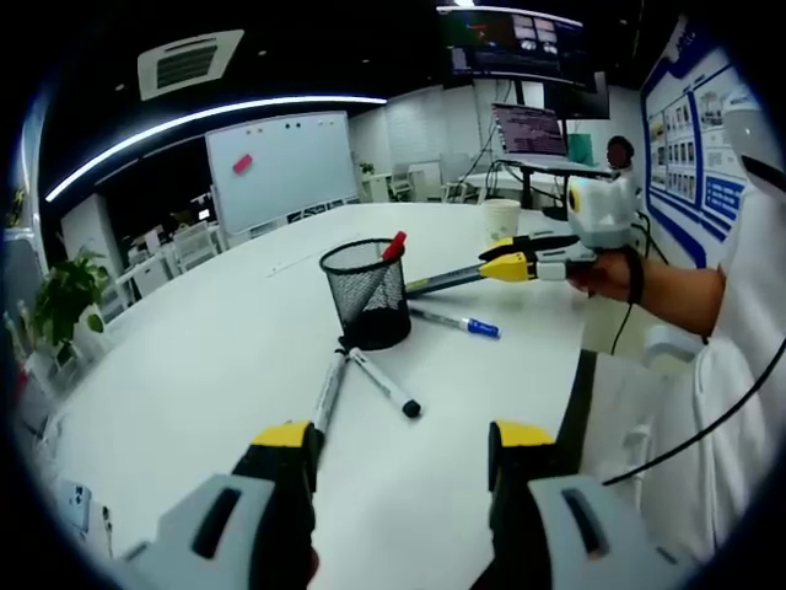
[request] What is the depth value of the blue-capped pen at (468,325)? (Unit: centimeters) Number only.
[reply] 27.6
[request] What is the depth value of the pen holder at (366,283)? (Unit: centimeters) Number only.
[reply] 23.5
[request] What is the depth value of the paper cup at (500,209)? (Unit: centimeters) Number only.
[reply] 40.7
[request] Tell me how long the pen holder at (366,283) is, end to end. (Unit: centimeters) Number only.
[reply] 12.5
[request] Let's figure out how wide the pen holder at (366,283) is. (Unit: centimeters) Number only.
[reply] 7.3
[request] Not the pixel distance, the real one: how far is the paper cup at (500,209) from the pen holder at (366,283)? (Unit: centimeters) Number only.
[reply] 30.0
